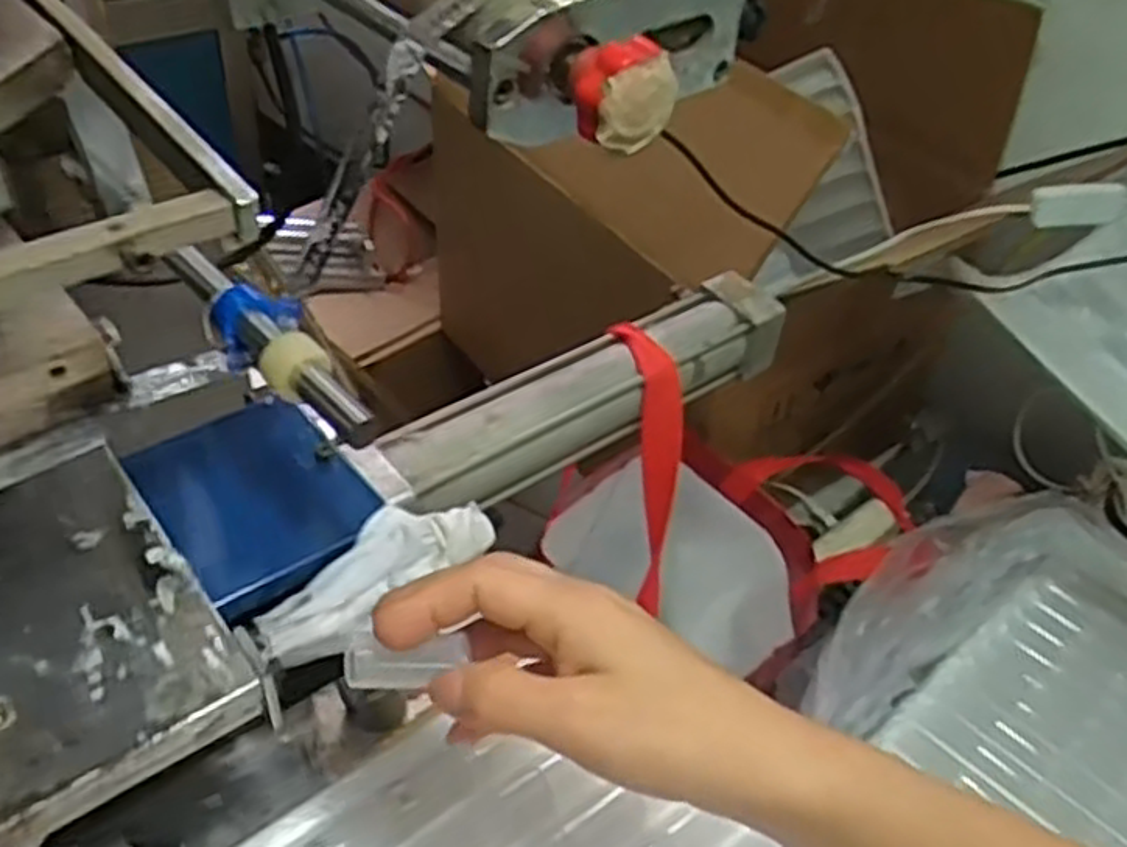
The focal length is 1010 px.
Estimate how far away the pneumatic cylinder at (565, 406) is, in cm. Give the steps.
Edges: (383, 494), (782, 305)
Physical span ≈ 24.9 cm
Span in the image = √((782 − 383)² + (494 − 305)²) = 441 px
Depth = focal length × physical span ÷ span in the image = 1010 × 24.9 ÷ 441 = 57.0 cm
